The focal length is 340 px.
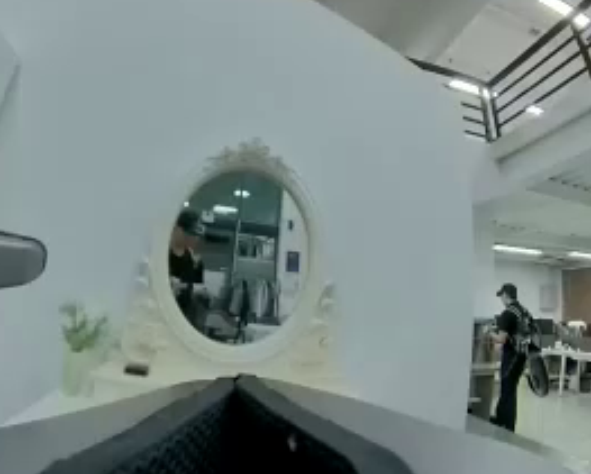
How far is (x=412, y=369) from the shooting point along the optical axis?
1.140 metres

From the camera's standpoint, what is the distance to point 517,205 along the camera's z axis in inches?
138.73

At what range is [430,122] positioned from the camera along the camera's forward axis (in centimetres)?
134.5

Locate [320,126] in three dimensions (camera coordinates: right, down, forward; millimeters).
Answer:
(96, -392, 1192)

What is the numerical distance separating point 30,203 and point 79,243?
23.3 cm

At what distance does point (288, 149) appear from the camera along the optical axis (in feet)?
3.743

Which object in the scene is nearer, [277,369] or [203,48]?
[277,369]

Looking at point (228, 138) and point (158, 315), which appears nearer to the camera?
point (158, 315)

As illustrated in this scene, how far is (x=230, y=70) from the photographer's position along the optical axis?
1149mm

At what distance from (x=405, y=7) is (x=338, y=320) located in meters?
5.331

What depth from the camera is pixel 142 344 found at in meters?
0.902

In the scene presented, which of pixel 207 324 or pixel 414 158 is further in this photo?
pixel 414 158

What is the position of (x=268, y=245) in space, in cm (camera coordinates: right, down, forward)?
(-8.6, 3.0, 110.3)

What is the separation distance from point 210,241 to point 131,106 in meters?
0.553

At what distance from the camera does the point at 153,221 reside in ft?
3.247

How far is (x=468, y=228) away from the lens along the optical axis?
4.280ft

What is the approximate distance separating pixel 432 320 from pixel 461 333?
14.7cm
